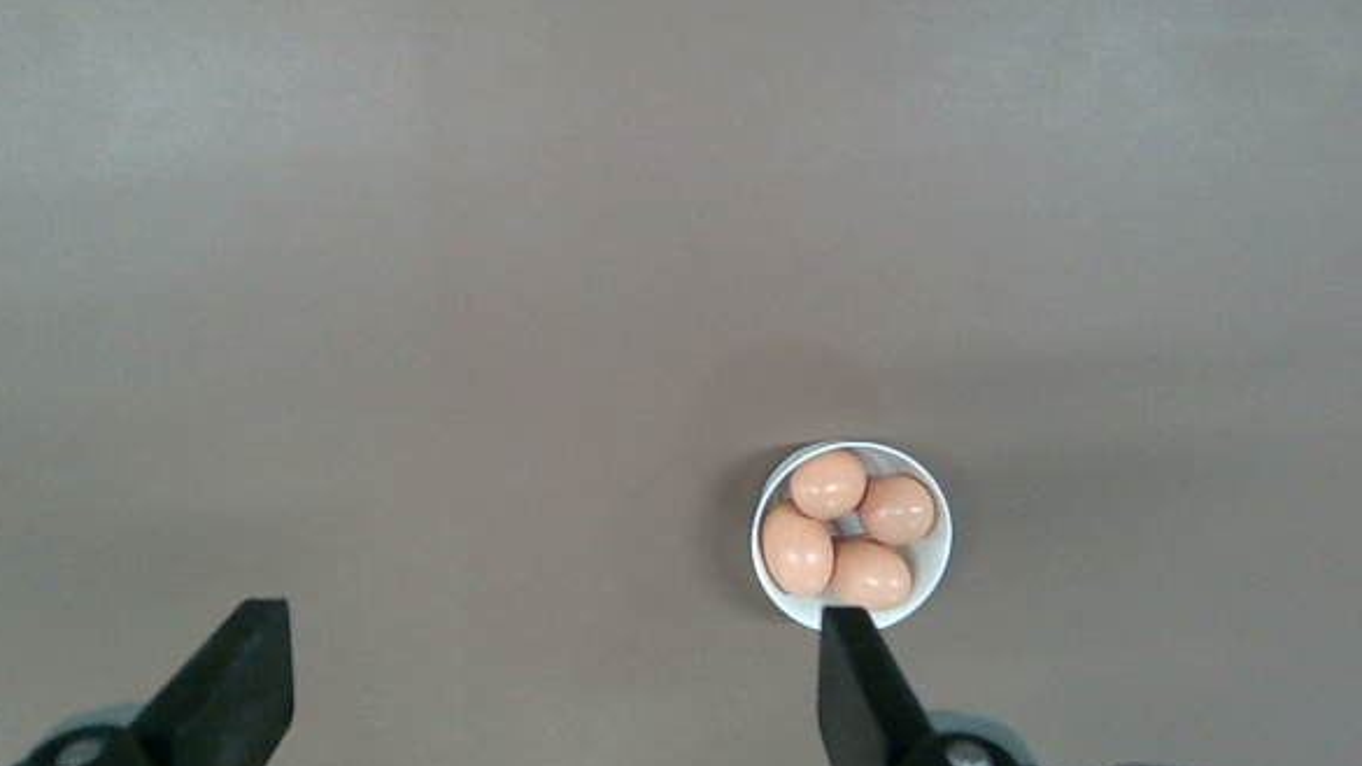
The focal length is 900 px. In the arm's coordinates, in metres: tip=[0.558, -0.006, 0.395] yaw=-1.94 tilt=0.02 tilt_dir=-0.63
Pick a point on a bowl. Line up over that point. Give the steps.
Bowl: pixel (925, 555)
Where the gripper would land: (595, 333)
Offset right in the picture ≈ 0.193 m
Offset up in the picture ≈ -0.130 m
Picture right, in the arm's axes = (cos(yaw), sin(yaw)) = (cos(-1.94), sin(-1.94)) = (-0.361, -0.933)
Picture up, in the arm's axes = (-sin(yaw), cos(yaw)) = (0.933, -0.361)
Move = offset right × picture right + offset up × picture up = 0.193 × (-0.361, -0.933) + (-0.130) × (0.933, -0.361) = (-0.191, -0.133) m
New position = tip + move = (0.558, -0.006) + (-0.191, -0.133) = (0.367, -0.139) m
Length of the move = √((-0.191)² + (-0.133)²) = 0.233 m
Lined up before moving (within 0.02 m)? 0.233 ≥ 0.02, so no
